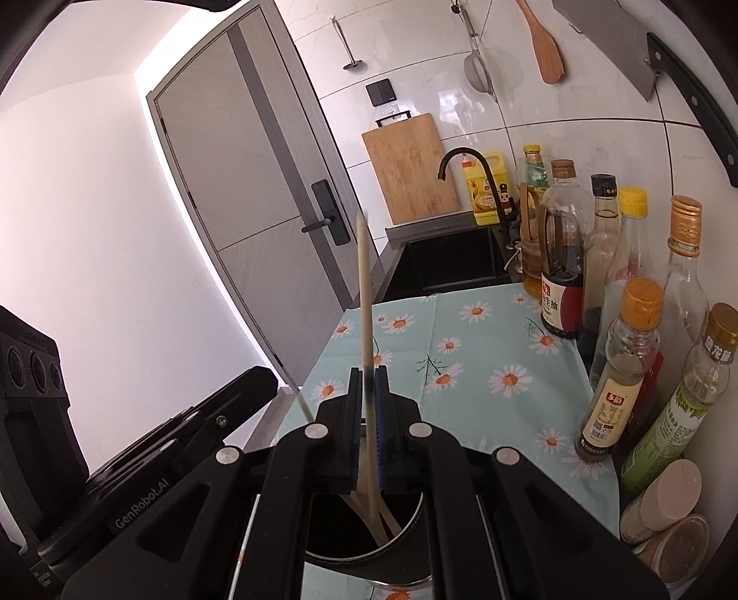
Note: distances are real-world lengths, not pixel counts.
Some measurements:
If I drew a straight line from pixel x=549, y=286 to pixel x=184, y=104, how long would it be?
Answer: The distance is about 164.5 cm.
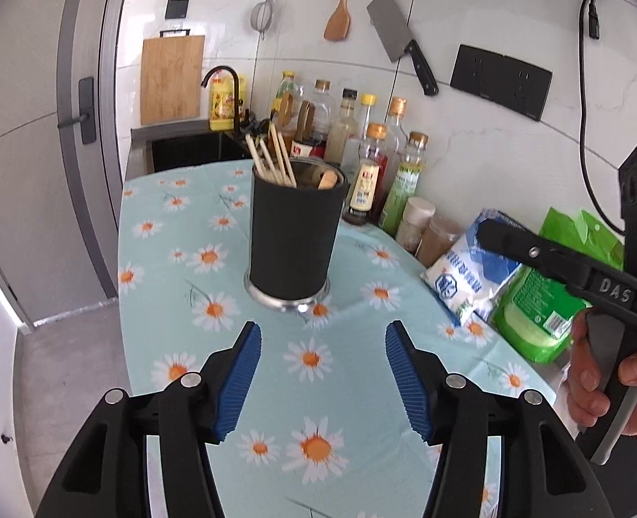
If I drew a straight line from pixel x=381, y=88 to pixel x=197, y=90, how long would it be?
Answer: The distance is about 80.2 cm.
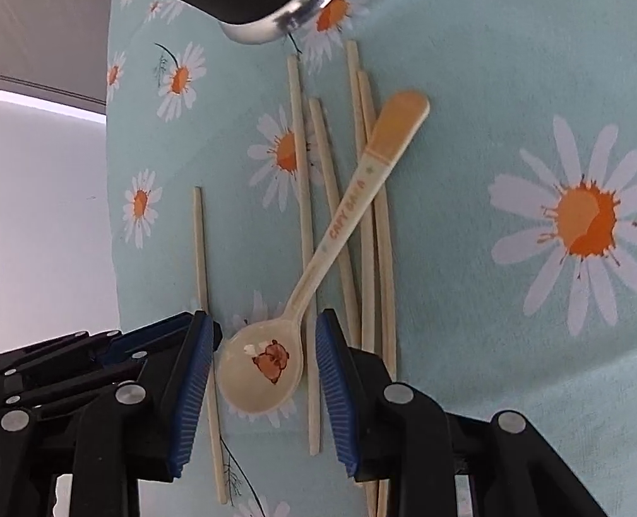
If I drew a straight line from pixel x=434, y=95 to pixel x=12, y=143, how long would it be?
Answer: The distance is about 162.0 cm.
